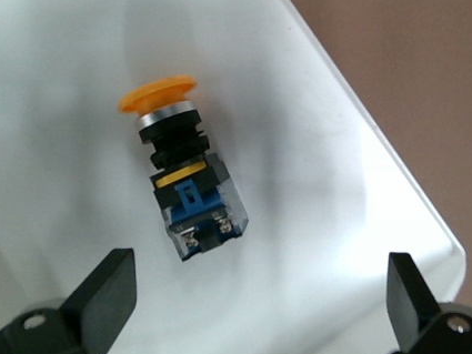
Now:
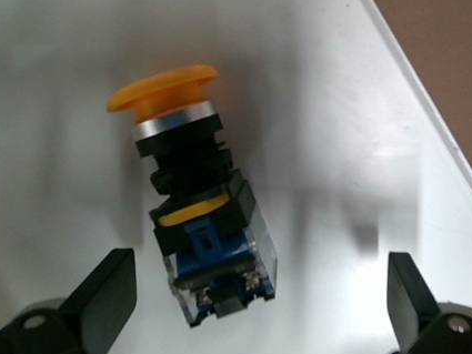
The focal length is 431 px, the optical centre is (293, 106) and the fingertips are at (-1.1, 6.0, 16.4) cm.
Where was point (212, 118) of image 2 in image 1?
[193, 112]
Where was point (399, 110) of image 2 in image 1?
[333, 102]
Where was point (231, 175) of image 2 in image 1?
[208, 153]
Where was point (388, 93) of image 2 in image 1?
[324, 91]
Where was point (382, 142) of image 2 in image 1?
[323, 127]
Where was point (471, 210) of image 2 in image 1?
[395, 174]
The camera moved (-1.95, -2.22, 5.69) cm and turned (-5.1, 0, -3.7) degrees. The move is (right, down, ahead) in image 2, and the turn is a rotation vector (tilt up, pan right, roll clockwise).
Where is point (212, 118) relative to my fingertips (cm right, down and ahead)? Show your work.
In image 1: (193, 112)
Lens distortion: small
With the camera's turn undone = (193, 112) rotated by (5.1, 0, 3.7) degrees = (194, 67)
Shift in y = 67 - 118 = -51 px
Pixels from centre = 67 - 106 = -39 px
Depth = (focal length * move down - pixels from centre * move ahead) / shift = (431 * (-2.22) - (-39) * 5.69) / (-51) = (-956.82 - (-221.91)) / (-51) = -734.91 / (-51) = 14.4 cm
Right of the camera = (x - centre x) * depth / focal length = (212 - 293) * 14.4 / 431 = -2.7 cm
Down from the camera = (y - centre y) * depth / focal length = (118 - 106) * 14.4 / 431 = 0.4 cm
From the fingertips = (right, down, depth) - fingertips = (-2.7, 0.4, 14.4) - (-1.1, 6.0, 16.4) = (-1.6, -5.6, -2.0) cm
Between the fingers? no
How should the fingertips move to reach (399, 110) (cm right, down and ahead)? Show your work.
In image 1: (333, 102)
Lens distortion: small
With the camera's turn undone = (333, 102) rotated by (5.1, 0, 3.7) degrees = (335, 66)
Shift in x = 335 - 399 = -64 px
Pixels from centre = 335 - 293 = 42 px
Depth = (focal length * move right - pixels from centre * move ahead) / shift = (431 * (-1.95) - 42 * 5.69) / (-64) = (-840.45 - 238.98) / (-64) = -1079.43 / (-64) = 16.9 cm
Right of the camera = (x - centre x) * depth / focal length = (399 - 293) * 16.9 / 431 = 4.2 cm
Down from the camera = (y - centre y) * depth / focal length = (110 - 106) * 16.9 / 431 = 0.2 cm
From the fingertips = (right, down, depth) - fingertips = (4.2, 0.2, 16.9) - (-1.1, 6.0, 16.4) = (5.3, -5.8, 0.5) cm
Between the fingers? no
